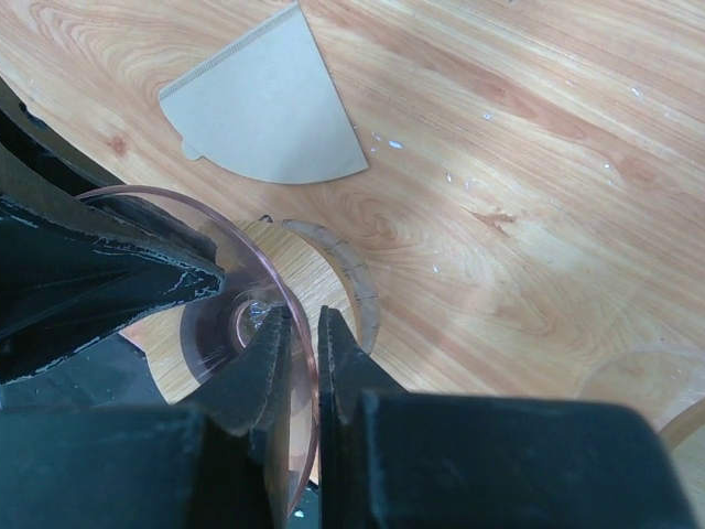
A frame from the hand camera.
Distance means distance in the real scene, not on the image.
Going straight from the spot at x=685, y=147 to the spot at x=433, y=328 covers 16.2 centimetres.
The Euclidean distance from the spot at x=557, y=412 to the spot at x=273, y=174 measures 28.4 centimetres.
The camera is separated from the spot at x=470, y=343 by 28.8 centimetres.
